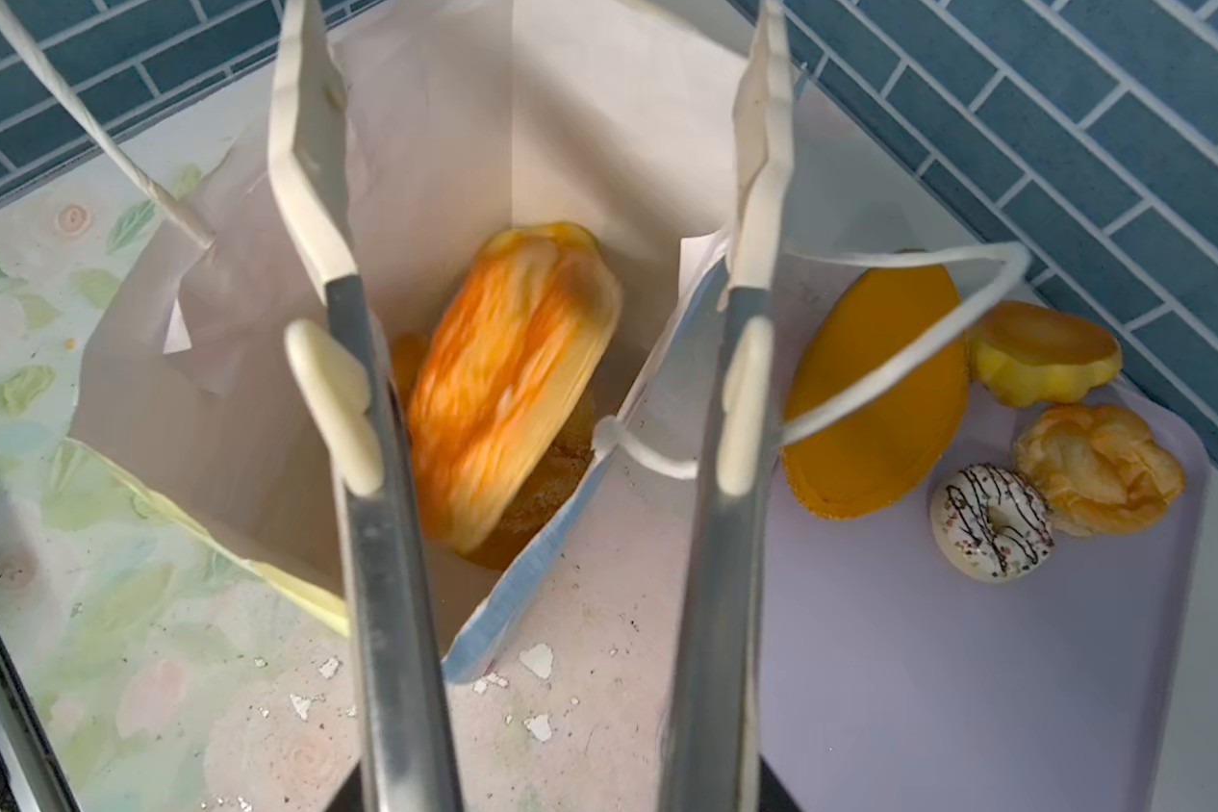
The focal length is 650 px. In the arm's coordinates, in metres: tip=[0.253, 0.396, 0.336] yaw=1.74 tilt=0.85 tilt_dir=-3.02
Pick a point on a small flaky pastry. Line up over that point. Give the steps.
Small flaky pastry: at (528, 321)
Where the gripper would land: (513, 707)
Offset right in the picture ≈ 0.002 m
Offset up in the picture ≈ 0.134 m
Picture right, in the arm's axes = (cos(yaw), sin(yaw)) = (cos(1.74), sin(1.74)) = (-0.168, 0.986)
Picture up, in the arm's axes = (-sin(yaw), cos(yaw)) = (-0.986, -0.168)
Move = offset right × picture right + offset up × picture up = 0.002 × (-0.168, 0.986) + 0.134 × (-0.986, -0.168) = (-0.132, -0.021) m
New position = tip + move = (0.253, 0.396) + (-0.132, -0.021) = (0.121, 0.375) m
Length of the move = √((-0.132)² + (-0.021)²) = 0.134 m
Lined up before the move (within 0.02 m)? 0.134 ≥ 0.02, so no
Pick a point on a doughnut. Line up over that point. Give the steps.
Doughnut: at (990, 518)
Where the gripper would land: (513, 707)
Offset right in the picture ≈ 0.304 m
Offset up in the picture ≈ 0.104 m
Picture right, in the arm's axes = (cos(yaw), sin(yaw)) = (cos(1.74), sin(1.74)) = (-0.168, 0.986)
Picture up, in the arm's axes = (-sin(yaw), cos(yaw)) = (-0.986, -0.168)
Move = offset right × picture right + offset up × picture up = 0.304 × (-0.168, 0.986) + 0.104 × (-0.986, -0.168) = (-0.154, 0.282) m
New position = tip + move = (0.253, 0.396) + (-0.154, 0.282) = (0.099, 0.678) m
Length of the move = √((-0.154)² + 0.282²) = 0.321 m
Lined up before the move (within 0.02 m)? 0.321 ≥ 0.02, so no
